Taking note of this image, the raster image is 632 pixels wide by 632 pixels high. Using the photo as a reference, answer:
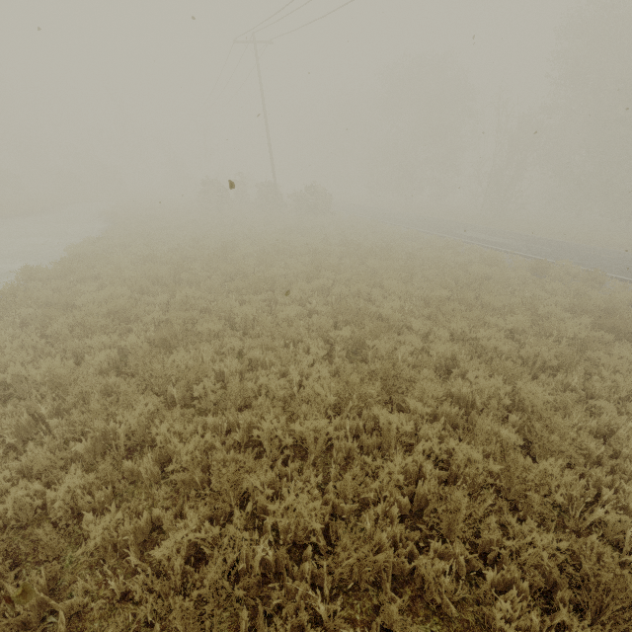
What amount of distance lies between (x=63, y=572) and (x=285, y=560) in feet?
6.89

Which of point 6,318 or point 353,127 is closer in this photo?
point 6,318

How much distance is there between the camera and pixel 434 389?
501cm

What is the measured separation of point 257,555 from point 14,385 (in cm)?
492

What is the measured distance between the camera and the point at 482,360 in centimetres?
628

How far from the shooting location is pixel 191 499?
3363 millimetres

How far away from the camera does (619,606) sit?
2.58m

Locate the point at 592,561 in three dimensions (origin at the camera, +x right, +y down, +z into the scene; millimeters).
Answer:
(2323, 2058, 2650)

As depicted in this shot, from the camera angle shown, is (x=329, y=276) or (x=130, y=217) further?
(x=130, y=217)

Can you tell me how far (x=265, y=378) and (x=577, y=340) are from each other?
7440 mm

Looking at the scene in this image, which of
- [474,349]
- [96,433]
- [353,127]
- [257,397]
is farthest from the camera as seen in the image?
[353,127]

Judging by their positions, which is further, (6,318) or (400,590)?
(6,318)

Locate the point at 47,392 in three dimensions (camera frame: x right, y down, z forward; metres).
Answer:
(-3.93, 1.12, 4.63)

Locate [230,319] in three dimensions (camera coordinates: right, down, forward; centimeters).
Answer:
(-214, 9, 790)

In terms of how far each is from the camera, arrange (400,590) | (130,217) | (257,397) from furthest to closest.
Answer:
(130,217) → (257,397) → (400,590)

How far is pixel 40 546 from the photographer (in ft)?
10.4

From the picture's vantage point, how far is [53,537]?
128 inches

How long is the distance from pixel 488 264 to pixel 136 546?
14.1 metres

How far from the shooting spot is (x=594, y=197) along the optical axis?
27.8 metres
